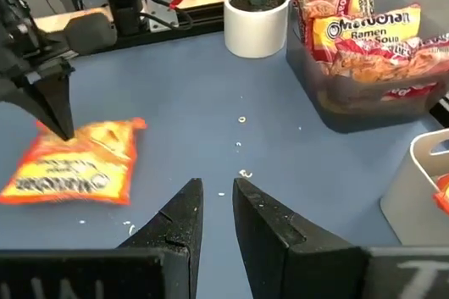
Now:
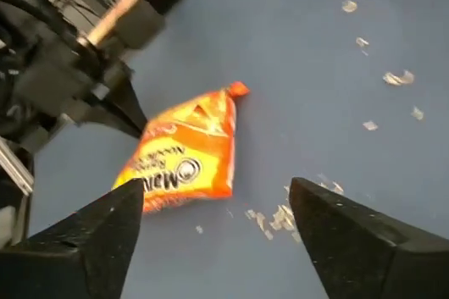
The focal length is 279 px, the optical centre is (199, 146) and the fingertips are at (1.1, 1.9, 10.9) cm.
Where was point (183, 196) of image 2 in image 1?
[91, 199]
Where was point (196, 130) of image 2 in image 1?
[107, 150]
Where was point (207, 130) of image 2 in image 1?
[115, 152]
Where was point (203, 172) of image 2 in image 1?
[111, 185]
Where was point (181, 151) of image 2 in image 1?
[94, 164]
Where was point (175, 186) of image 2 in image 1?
[88, 191]
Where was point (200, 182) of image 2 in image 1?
[109, 192]
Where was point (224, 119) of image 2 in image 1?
[128, 145]
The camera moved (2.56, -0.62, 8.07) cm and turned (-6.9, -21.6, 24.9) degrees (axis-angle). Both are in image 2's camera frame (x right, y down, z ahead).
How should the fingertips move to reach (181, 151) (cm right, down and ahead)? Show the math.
In image 1: (94, 164)
Lens distortion: small
Without the rotation = (94, 164) rotated by (6.9, 21.6, -24.9) degrees = (210, 149)
Shift in x = 210 − 181 = 29 px
Pixels from centre = 210 − 199 = 11 px
Depth = (focal length × move right − pixels from centre × move ahead) ÷ shift = (279 × 2.56 − 11 × 8.07) ÷ 29 = (714.24 − 88.77) ÷ 29 = 625.47 ÷ 29 = 21.6 cm
Right of the camera = (x − centre x) × depth ÷ focal length = (181 − 199) × 21.6 ÷ 279 = -1.4 cm
Down from the camera = (y − centre y) × depth ÷ focal length = (151 − 146) × 21.6 ÷ 279 = 0.4 cm
From the fingertips = (right, down, depth) − fingertips = (-1.4, 0.4, 21.6) − (1.1, 1.9, 10.9) = (-2.5, -1.5, 10.7) cm
Between the fingers? no
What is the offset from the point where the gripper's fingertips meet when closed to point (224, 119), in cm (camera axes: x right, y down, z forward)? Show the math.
In image 1: (128, 145)
Lens distortion: small
Without the rotation = (128, 145) rotated by (6.9, 21.6, -24.9) degrees = (230, 119)
Shift in x = 230 − 224 = 6 px, too small to triangulate
Estimated depth ≈ 22.8 cm
Right of the camera = (x − centre x) × depth ÷ focal length = (224 − 199) × 22.8 ÷ 279 = 2.0 cm
Down from the camera = (y − centre y) × depth ÷ focal length = (119 − 146) × 22.8 ÷ 279 = -2.2 cm
From the fingertips = (right, down, depth) − fingertips = (2.0, -2.2, 22.8) − (1.1, 1.9, 10.9) = (0.9, -4.1, 11.9) cm
Between the fingers? no
